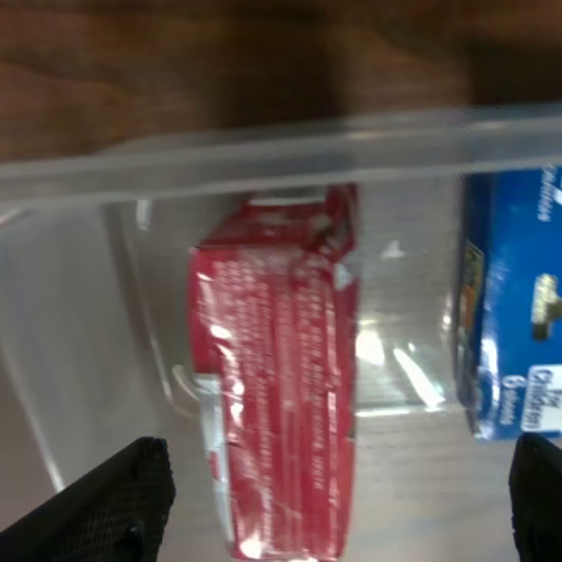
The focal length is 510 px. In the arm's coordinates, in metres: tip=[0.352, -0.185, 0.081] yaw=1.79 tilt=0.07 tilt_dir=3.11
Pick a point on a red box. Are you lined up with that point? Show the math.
Red box: at (250, 322)
Going straight down, the gripper lands at: (321, 279)
Offset right in the picture ~ -0.016 m
Offset up in the picture ~ 0.015 m (as if seen from straight overhead; perspective puts the point's pixel below the landing spot)
Picture right, in the arm's axes = (cos(yaw), sin(yaw)) = (cos(1.79), sin(1.79)) = (-0.217, 0.976)
Picture up, in the arm's axes = (-sin(yaw), cos(yaw)) = (-0.976, -0.217)
Move = offset right * picture right + offset up * picture up = -0.016 * (-0.217, 0.976) + 0.015 * (-0.976, -0.217) = (-0.011, -0.019) m
New position = tip + move = (0.352, -0.185) + (-0.011, -0.019) = (0.341, -0.204) m
Length of the move = sqrt((-0.011)**2 + (-0.019)**2) = 0.022 m
Lined up (within 0.02 m)? 0.022 >= 0.02, so no
